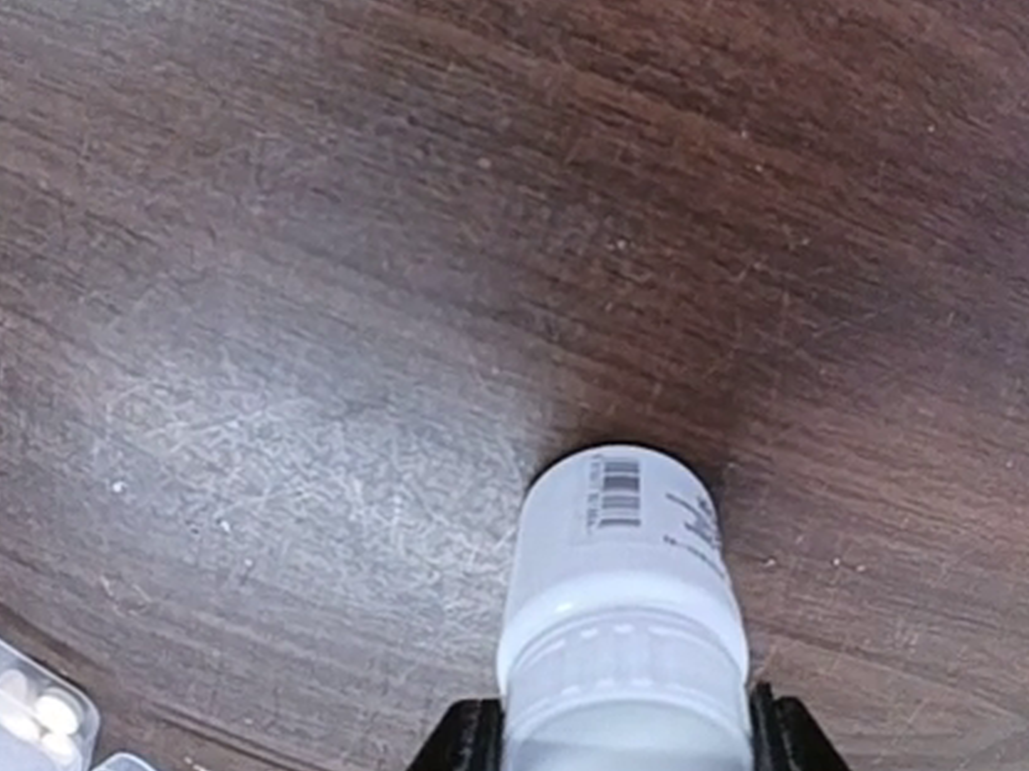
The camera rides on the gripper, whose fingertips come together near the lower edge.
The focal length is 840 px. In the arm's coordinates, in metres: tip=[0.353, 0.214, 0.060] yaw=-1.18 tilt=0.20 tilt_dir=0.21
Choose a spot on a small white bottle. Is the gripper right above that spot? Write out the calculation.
Small white bottle: pixel (627, 651)
Spot straight below the gripper: (627, 736)
Error right in the image: about 0.000 m
Error up in the image: about 0.016 m
Image right, in the arm's axes = (cos(yaw), sin(yaw)) = (cos(-1.18), sin(-1.18)) = (0.381, -0.925)
Image up, in the arm's axes = (-sin(yaw), cos(yaw)) = (0.925, 0.381)
Move = error right * image right + error up * image up = 0.000 * (0.381, -0.925) + 0.016 * (0.925, 0.381) = (0.015, 0.006) m
Target = tip + move = (0.353, 0.214) + (0.015, 0.006) = (0.368, 0.220) m
Length of the move = sqrt(0.015^2 + 0.006^2) = 0.016 m
Lined up (within 0.02 m)? 0.016 < 0.02, so yes
